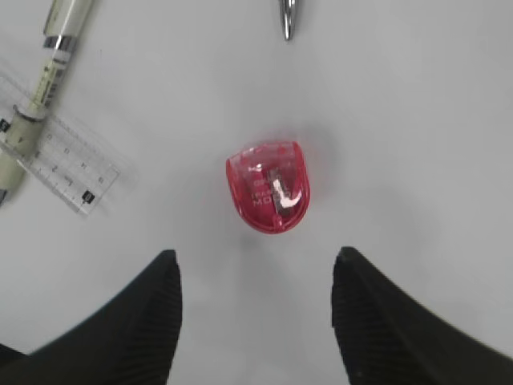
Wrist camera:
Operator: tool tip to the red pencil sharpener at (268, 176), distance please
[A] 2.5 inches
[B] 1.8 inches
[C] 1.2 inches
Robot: [A] 2.5 inches
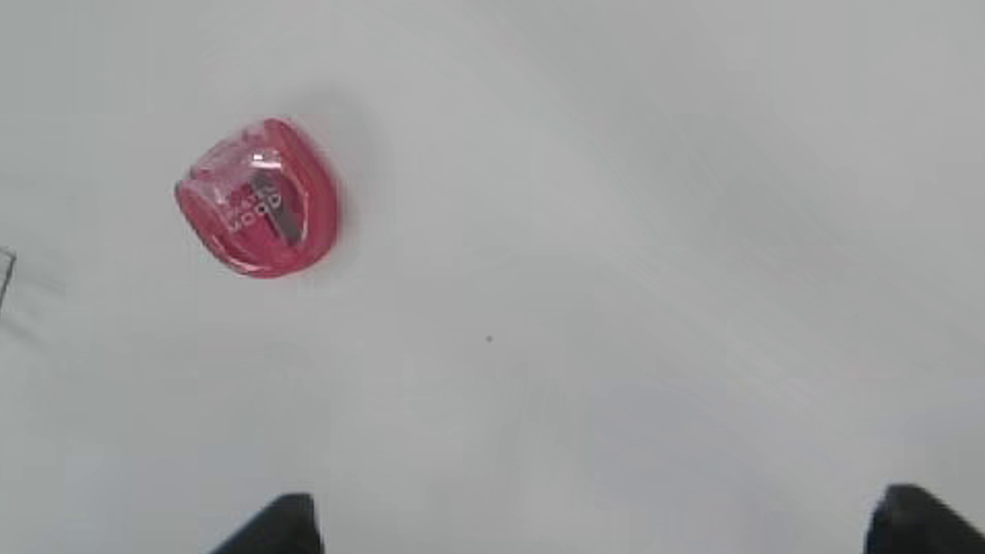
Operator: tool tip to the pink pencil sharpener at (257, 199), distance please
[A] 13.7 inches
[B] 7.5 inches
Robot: [B] 7.5 inches
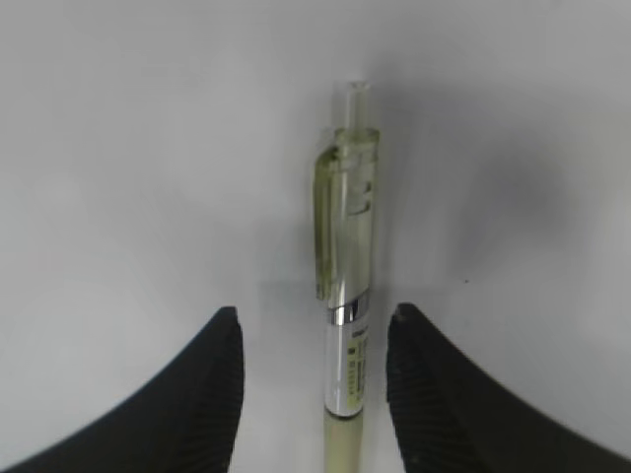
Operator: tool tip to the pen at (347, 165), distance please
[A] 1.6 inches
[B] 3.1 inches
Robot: [A] 1.6 inches
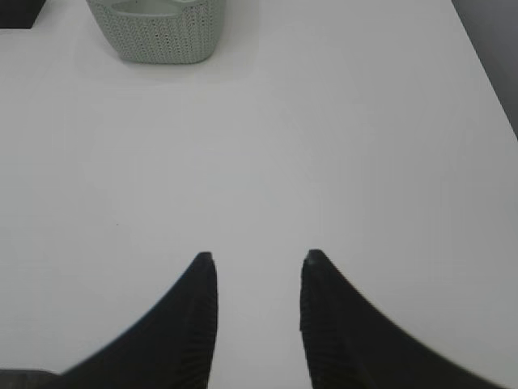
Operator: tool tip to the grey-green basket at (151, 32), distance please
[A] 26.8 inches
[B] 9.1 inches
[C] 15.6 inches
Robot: [C] 15.6 inches
